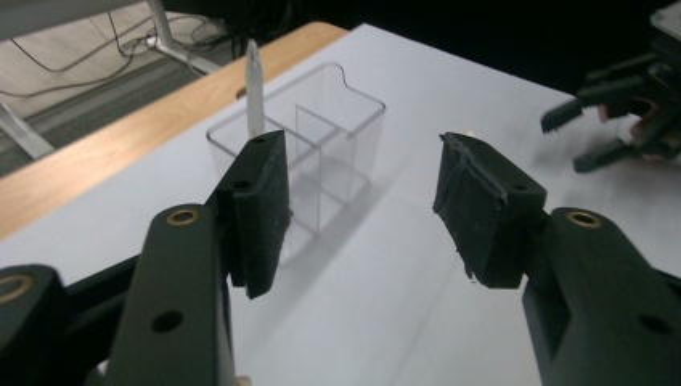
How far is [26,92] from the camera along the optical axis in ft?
4.58

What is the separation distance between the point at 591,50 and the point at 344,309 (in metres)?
1.17

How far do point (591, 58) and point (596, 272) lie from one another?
4.107ft

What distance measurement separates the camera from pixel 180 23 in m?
1.91

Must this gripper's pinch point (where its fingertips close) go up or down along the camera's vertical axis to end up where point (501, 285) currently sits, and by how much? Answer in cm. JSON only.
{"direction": "down", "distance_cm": 2.9}

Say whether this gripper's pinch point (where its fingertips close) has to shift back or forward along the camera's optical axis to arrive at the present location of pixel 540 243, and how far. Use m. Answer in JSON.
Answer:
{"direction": "back", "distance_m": 0.029}

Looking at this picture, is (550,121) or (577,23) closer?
(550,121)

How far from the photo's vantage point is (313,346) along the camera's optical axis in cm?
23.2

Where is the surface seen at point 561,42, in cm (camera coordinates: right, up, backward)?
(65.7, 44.8, -102.9)

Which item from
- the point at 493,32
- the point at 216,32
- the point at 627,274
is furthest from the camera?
the point at 216,32

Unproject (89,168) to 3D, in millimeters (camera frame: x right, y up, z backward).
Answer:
(-255, 26, -351)

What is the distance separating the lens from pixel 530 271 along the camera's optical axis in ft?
0.27

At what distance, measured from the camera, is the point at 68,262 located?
0.853ft

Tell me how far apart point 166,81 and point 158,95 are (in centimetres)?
11.6

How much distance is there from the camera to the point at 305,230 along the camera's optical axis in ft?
0.94

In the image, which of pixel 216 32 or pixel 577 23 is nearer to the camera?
pixel 577 23

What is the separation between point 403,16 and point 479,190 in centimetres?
129.1

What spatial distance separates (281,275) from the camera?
265 mm

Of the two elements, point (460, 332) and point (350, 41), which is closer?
point (460, 332)

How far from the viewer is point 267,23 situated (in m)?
1.69

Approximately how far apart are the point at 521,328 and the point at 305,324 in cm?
15.4

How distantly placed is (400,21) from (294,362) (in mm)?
1258

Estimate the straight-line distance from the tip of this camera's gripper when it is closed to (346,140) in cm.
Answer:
14.0

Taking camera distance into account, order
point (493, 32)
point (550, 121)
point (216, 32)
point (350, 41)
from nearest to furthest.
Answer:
point (550, 121)
point (350, 41)
point (493, 32)
point (216, 32)

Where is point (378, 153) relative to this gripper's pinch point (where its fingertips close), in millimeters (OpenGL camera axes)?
(35, 37, -259)

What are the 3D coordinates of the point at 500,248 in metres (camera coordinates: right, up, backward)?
(0.040, -0.014, -0.087)

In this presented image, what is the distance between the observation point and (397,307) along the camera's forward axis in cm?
25.3
